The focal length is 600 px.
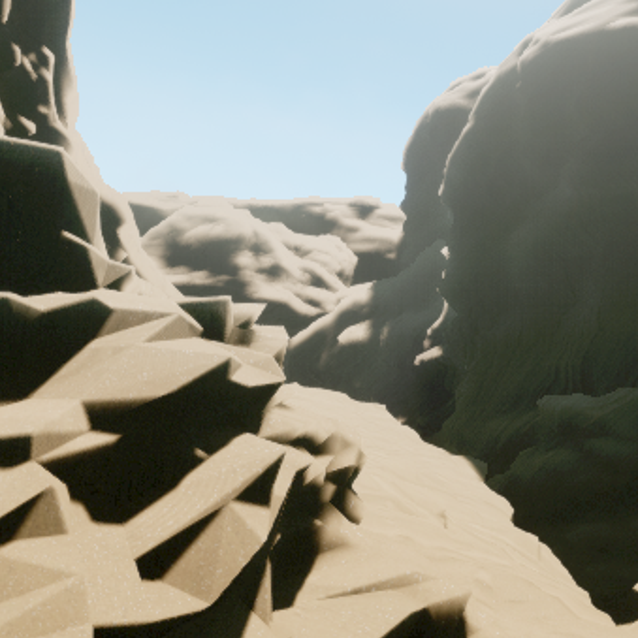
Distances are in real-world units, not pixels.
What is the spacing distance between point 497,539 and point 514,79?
38.1m

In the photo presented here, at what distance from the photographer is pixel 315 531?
5765mm

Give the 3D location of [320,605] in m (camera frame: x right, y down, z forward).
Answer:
(0.06, 2.25, 5.04)

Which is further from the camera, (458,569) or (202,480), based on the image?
(458,569)

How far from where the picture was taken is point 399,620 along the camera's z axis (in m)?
4.87

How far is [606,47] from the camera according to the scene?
103ft

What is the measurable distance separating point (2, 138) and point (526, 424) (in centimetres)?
3197

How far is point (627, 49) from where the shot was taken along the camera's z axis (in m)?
30.5

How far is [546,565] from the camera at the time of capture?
12.3 m

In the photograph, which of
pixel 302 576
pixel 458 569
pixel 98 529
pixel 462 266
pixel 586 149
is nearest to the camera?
pixel 98 529

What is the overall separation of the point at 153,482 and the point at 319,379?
255ft

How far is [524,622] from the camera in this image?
5.92m

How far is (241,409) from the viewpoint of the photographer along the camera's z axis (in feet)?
16.4

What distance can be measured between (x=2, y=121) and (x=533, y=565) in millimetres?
18047

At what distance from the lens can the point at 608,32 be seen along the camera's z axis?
31802mm

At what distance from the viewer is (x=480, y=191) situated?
46153 mm

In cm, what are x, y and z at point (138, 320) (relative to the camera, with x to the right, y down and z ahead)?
(-129, -1, 474)

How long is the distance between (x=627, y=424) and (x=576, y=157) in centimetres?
1710

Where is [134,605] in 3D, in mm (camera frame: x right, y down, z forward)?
(-813, 1302, 3069)

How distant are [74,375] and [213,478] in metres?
1.09

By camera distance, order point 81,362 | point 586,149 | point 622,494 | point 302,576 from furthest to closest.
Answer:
point 586,149, point 622,494, point 302,576, point 81,362

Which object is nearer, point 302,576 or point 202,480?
point 202,480

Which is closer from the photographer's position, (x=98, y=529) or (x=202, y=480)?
(x=98, y=529)
